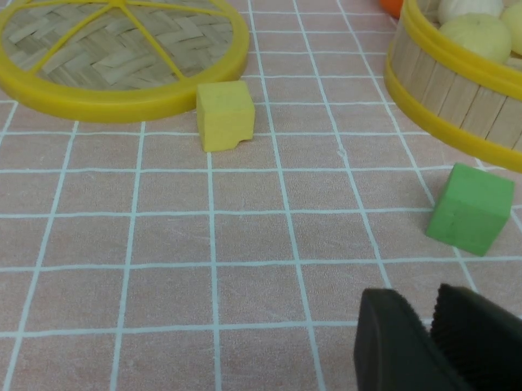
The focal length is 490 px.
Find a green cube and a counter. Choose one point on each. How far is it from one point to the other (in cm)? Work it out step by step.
Green cube: at (471, 209), depth ≈ 29.4 cm
Counter: at (148, 217), depth ≈ 31.1 cm
Difference across the image ≈ 19.6 cm
Depth difference = 31.1 - 29.4 = 1.7 cm
Straight-line distance = √(difference across the image² + depth difference²) = √(19.6² + 1.7²) = 19.7 cm
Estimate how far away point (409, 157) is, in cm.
37.5
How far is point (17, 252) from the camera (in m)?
0.283
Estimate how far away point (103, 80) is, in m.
0.383
